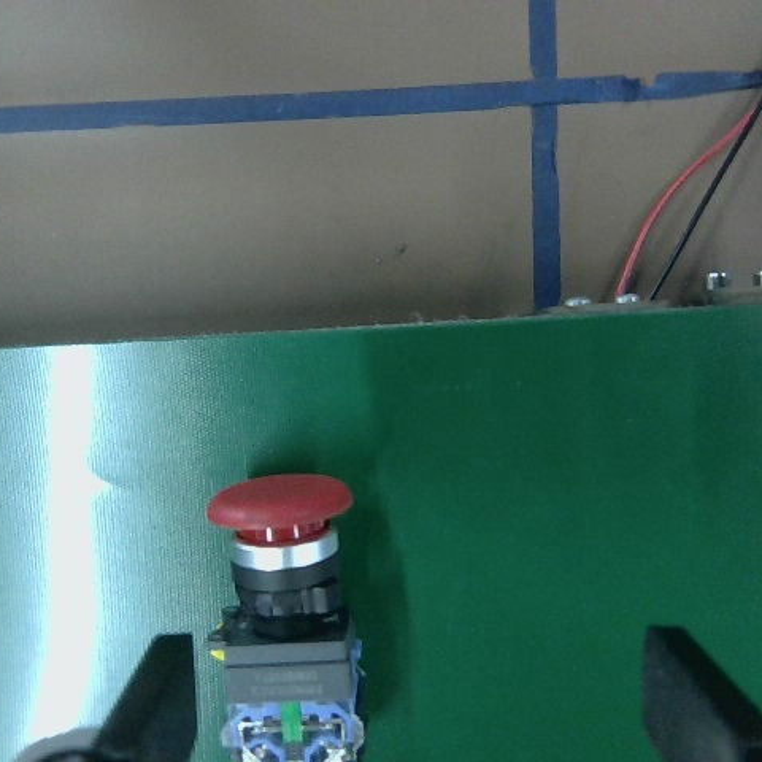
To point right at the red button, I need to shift 34 mm left and 19 mm up.
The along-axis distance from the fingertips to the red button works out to 40 mm.
